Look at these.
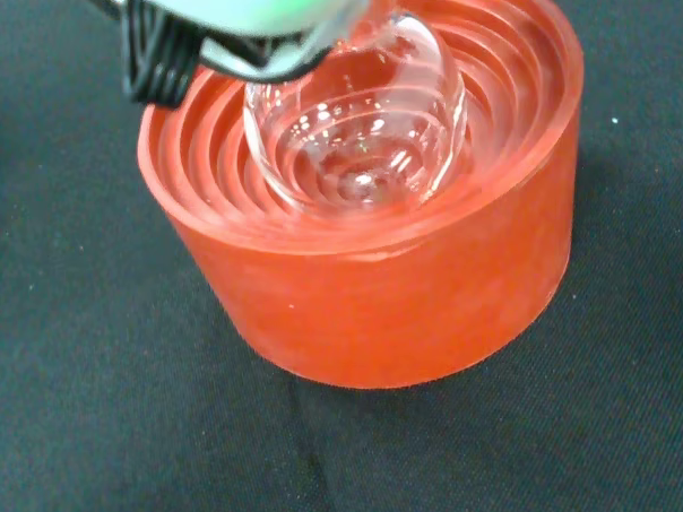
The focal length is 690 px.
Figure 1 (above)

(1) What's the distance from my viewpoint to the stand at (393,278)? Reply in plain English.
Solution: The camera's distance to the stand at (393,278) comes out to 0.125 m.
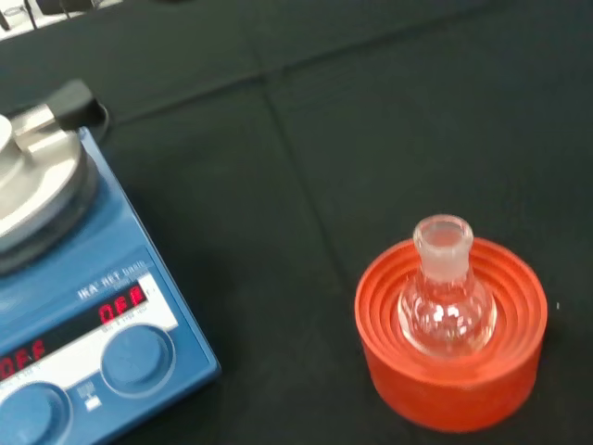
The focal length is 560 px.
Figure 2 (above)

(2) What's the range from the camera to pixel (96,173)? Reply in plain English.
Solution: Pixel (96,173) lies at roughly 0.406 m from the camera.
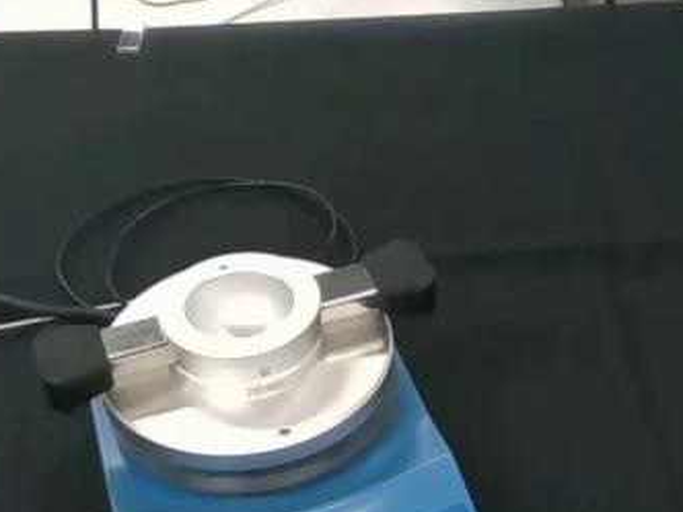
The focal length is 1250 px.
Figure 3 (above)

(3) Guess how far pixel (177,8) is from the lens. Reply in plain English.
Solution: The range from the camera to pixel (177,8) is 2.718 m.
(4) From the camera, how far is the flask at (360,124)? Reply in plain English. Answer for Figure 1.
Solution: From the lens, the flask at (360,124) is about 0.146 m away.
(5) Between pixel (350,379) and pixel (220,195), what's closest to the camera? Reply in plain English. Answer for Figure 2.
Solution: From the camera's viewpoint, the closer of pixel (350,379) and pixel (220,195) is pixel (350,379).
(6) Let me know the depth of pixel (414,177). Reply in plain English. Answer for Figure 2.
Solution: Along the camera's viewing axis, pixel (414,177) is 0.433 m out.
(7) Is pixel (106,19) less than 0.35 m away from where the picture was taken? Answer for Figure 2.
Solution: no
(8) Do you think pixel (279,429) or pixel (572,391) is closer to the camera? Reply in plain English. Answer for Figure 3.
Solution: The nearer to the camera, of pixel (279,429) and pixel (572,391), is pixel (279,429).
